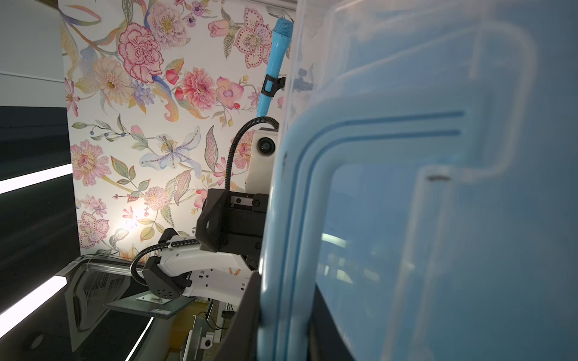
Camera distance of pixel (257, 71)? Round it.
Roughly 71 centimeters.

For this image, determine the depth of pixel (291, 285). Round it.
Roughly 7 centimeters.

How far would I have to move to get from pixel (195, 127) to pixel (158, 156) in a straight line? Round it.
Roughly 18 centimeters.

